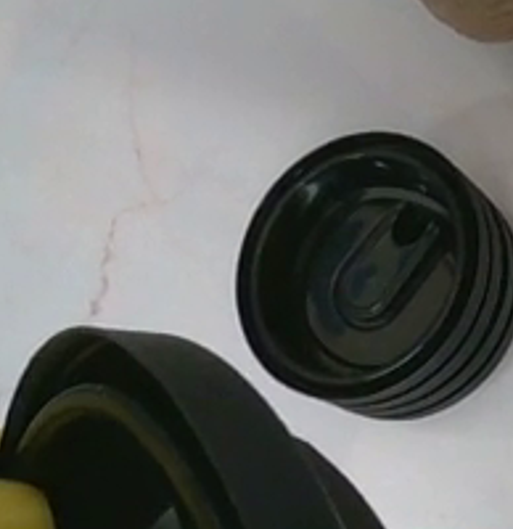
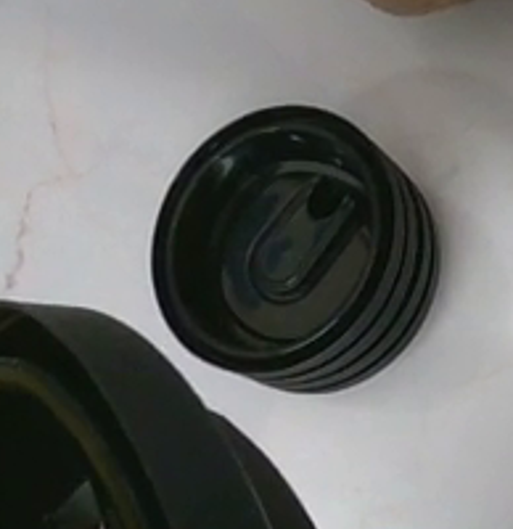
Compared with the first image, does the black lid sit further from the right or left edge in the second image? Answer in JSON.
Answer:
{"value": "right"}
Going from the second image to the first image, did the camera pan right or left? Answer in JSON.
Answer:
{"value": "left"}
